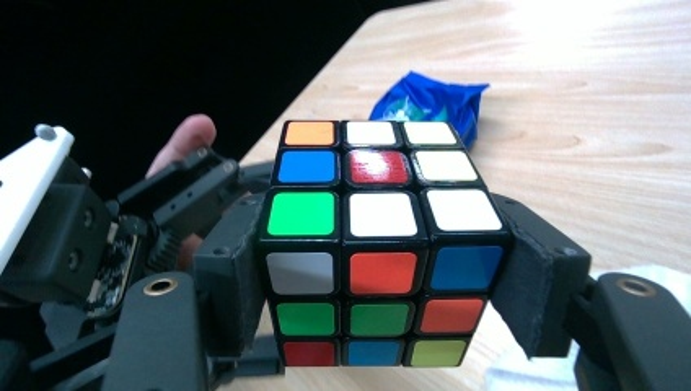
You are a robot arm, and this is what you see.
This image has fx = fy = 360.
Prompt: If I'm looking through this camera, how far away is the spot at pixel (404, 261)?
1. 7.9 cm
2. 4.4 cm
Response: 1

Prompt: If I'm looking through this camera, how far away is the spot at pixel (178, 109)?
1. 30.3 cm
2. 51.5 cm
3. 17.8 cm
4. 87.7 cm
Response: 4

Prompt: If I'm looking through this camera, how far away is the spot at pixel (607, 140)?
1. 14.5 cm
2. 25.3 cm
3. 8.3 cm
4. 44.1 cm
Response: 2

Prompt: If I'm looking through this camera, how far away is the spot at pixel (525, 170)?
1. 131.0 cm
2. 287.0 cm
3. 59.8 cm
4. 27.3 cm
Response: 4

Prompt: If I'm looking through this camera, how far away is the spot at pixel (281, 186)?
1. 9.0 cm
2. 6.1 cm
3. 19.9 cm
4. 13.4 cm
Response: 1

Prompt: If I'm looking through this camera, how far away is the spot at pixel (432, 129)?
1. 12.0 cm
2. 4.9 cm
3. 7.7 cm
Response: 1

